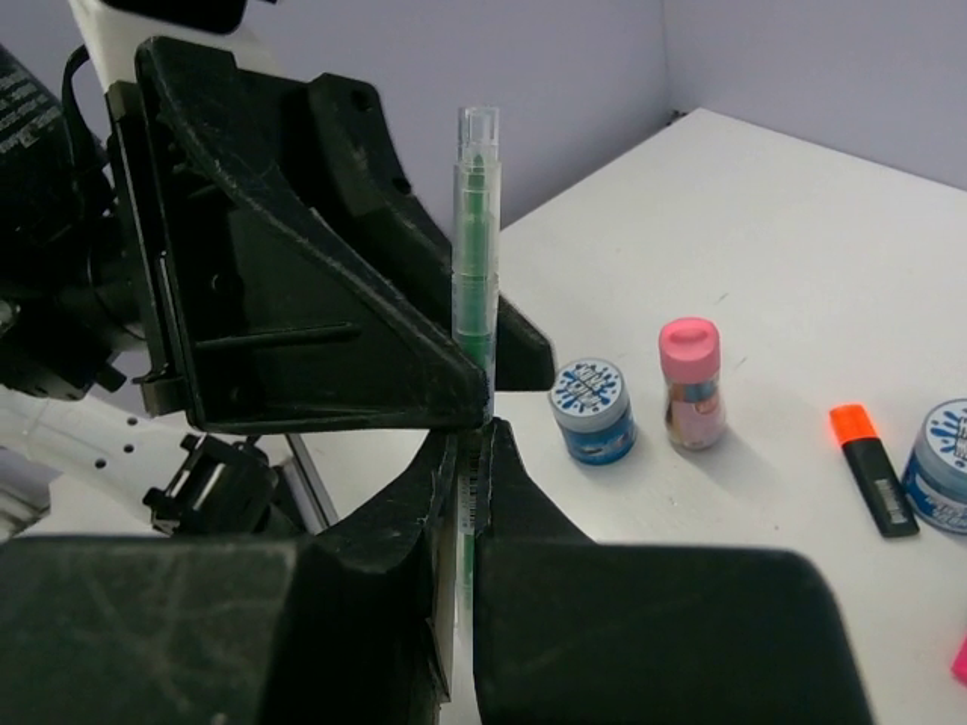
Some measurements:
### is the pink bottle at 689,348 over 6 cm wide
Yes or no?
no

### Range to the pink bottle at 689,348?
~16.2 in

